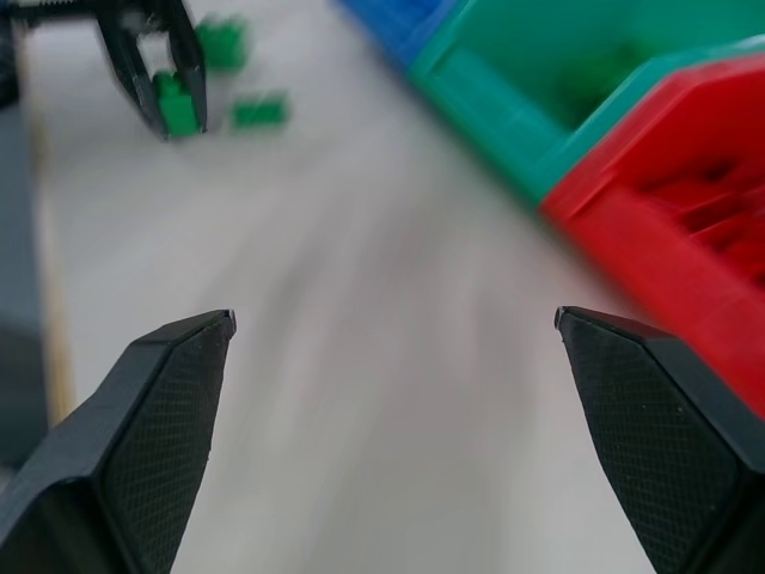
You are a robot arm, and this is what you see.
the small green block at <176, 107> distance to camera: 244 mm
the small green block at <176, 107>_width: 16 mm
